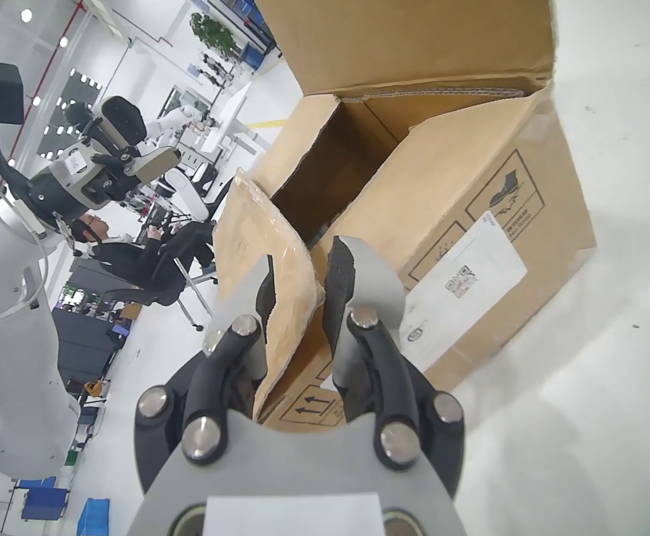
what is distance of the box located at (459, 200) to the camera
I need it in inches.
5.2 inches
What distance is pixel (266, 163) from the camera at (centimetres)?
30.5 centimetres
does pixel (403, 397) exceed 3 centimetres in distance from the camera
Yes
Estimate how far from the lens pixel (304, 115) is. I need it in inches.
11.1 inches
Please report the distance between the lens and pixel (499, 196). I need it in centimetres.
13.7 centimetres
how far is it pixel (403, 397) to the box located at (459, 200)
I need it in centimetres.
10.3 centimetres
